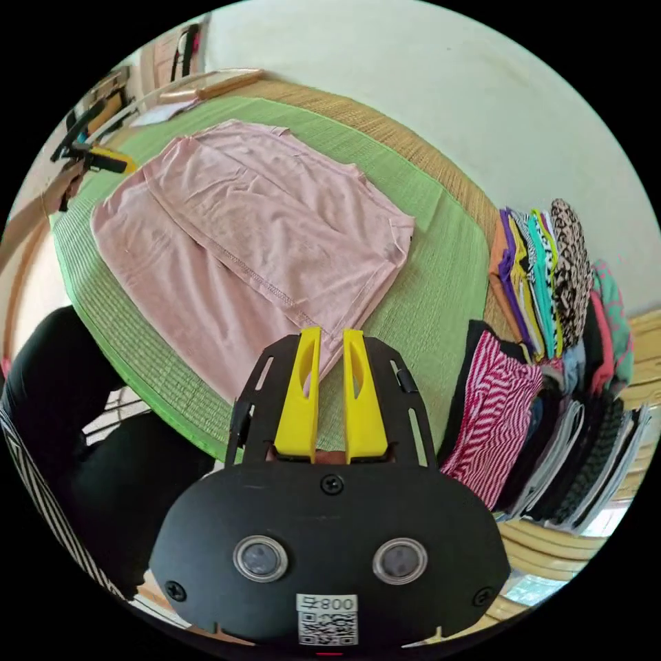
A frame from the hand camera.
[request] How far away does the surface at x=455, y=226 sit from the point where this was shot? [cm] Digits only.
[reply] 35.7
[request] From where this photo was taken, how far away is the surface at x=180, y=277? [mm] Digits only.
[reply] 193
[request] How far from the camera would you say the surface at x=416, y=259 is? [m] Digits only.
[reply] 0.302
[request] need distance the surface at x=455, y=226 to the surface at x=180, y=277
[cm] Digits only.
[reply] 54.2
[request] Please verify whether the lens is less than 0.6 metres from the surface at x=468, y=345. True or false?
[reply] true
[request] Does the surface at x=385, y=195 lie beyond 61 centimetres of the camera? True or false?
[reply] false
